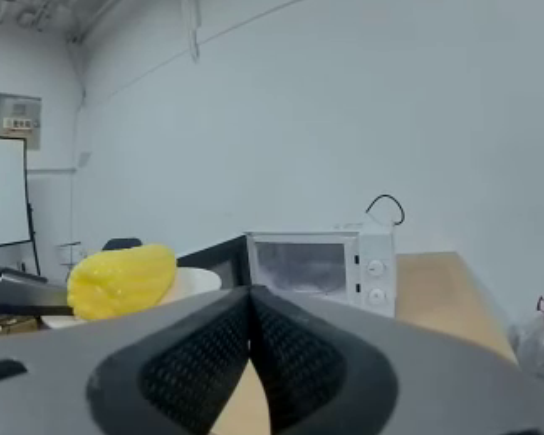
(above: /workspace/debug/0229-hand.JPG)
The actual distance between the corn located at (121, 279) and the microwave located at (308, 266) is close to 55.9 cm.
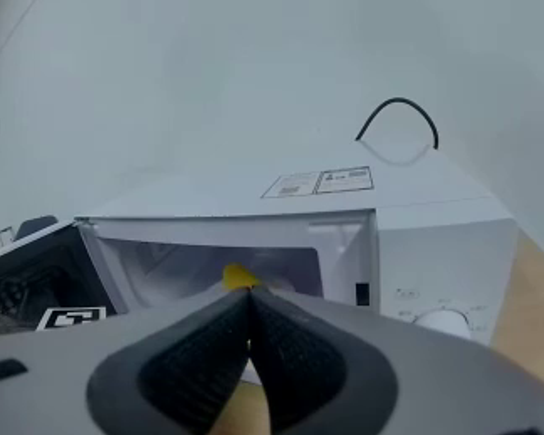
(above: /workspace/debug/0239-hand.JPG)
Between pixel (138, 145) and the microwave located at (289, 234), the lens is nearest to the microwave located at (289, 234).
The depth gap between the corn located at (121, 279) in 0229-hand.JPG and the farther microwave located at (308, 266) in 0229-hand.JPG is 50.8 cm.
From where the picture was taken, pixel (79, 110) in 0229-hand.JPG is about 201.4 cm away.
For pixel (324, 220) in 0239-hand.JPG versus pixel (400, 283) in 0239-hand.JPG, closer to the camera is pixel (400, 283) in 0239-hand.JPG.
